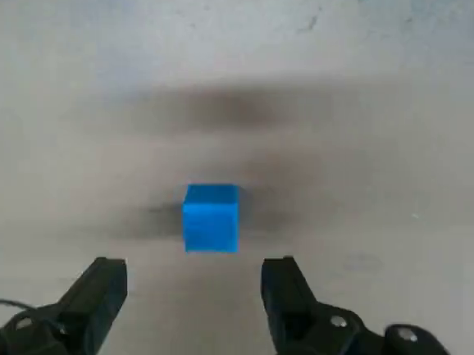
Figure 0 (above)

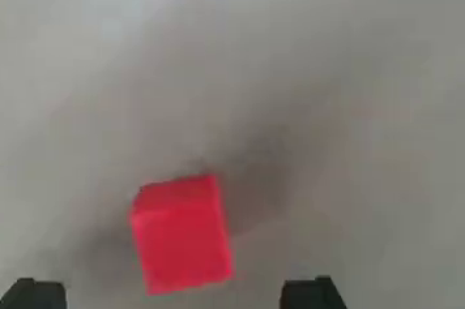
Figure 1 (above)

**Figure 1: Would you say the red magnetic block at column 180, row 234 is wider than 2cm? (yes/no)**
Yes

